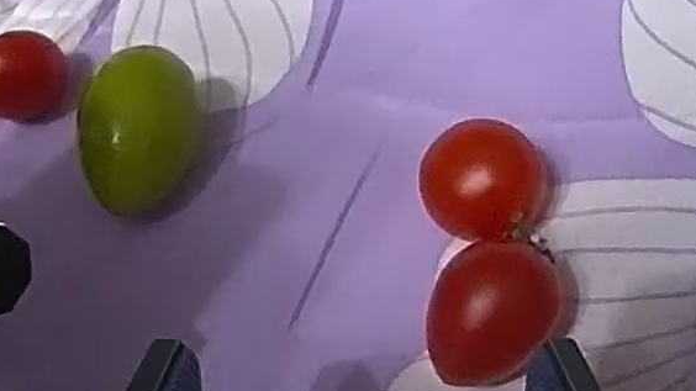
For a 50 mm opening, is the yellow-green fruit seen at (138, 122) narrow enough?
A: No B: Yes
B

